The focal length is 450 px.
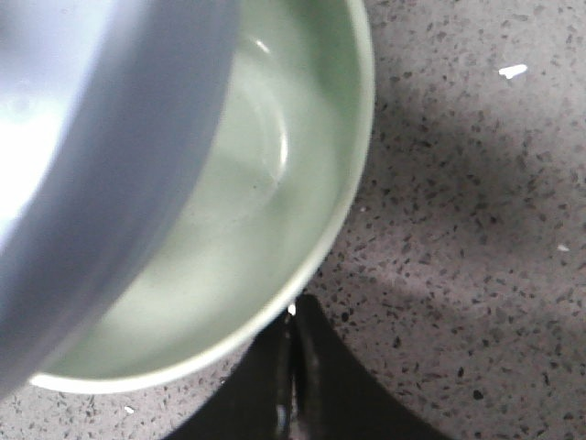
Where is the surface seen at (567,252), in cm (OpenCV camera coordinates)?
(8.1, 1.3, 13.3)

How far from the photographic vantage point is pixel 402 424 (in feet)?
0.203

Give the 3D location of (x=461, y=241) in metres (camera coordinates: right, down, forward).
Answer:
(0.053, 0.010, 0.140)

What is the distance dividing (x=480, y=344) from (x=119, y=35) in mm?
148

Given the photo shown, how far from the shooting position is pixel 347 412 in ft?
0.216

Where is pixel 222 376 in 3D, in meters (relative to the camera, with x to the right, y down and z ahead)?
(-0.023, 0.056, 0.152)

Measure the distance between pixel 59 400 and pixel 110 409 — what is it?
2.0 cm

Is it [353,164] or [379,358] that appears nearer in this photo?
[353,164]

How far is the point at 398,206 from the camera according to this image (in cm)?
14.5

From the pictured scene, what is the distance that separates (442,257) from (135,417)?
11.7cm

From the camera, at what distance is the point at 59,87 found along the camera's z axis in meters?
0.145

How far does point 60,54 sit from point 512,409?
0.572 feet

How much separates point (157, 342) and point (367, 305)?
0.066 m

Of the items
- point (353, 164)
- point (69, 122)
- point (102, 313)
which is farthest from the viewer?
point (69, 122)

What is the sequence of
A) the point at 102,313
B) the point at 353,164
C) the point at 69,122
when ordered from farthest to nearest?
the point at 69,122 → the point at 102,313 → the point at 353,164

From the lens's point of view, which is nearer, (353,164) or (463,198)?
(353,164)

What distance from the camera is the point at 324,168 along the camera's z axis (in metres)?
0.117

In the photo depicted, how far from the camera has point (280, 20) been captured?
129mm

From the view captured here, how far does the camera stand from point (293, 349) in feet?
0.298

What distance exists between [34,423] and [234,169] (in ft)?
0.390

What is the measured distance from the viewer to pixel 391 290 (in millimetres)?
143

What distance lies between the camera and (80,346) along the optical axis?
0.369 ft
